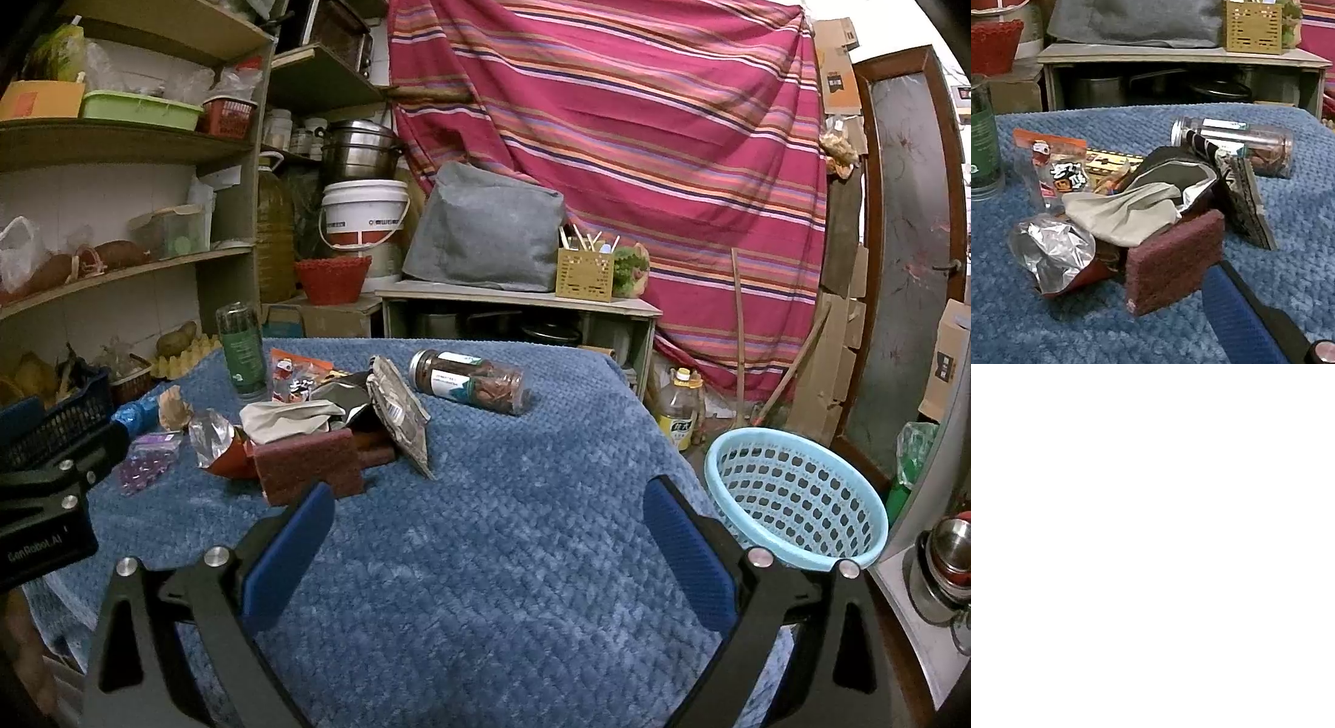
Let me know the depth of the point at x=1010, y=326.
25.1 cm
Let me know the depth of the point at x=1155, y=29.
101.4 cm
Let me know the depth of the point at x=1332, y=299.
28.5 cm
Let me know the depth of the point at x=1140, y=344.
25.1 cm
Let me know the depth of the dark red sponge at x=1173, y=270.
27.3 cm
